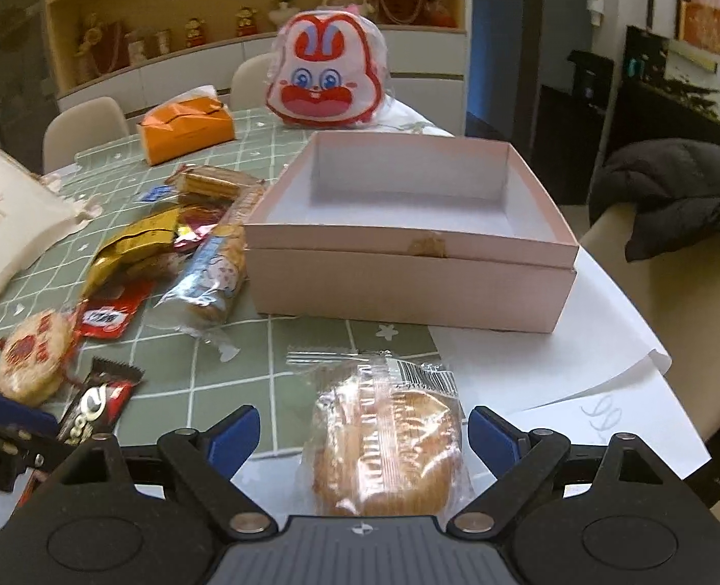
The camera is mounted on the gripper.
The camera is separated from the spot at x=127, y=35 by 44.7 inches.
Weighing the spot at x=604, y=573 against the spot at x=420, y=54 for camera distance, the nearer is the spot at x=604, y=573.
Between the spot at x=269, y=194 and the spot at x=149, y=79, the one lying at greater depth is the spot at x=149, y=79.
Between the spot at x=672, y=332 and the spot at x=445, y=8, the one that lies farther from the camera is the spot at x=445, y=8.
